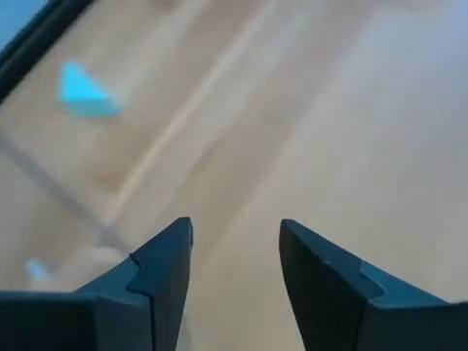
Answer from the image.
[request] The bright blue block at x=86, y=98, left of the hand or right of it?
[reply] Left
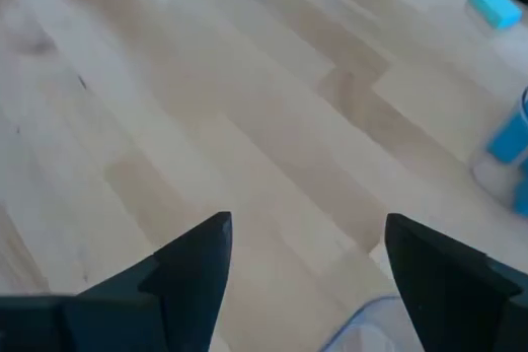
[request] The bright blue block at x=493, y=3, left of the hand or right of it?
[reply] Right
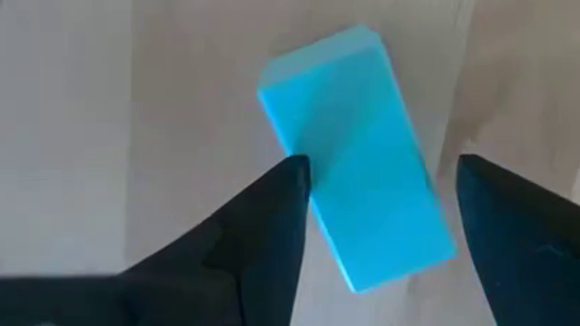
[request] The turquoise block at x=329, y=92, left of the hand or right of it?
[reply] Left
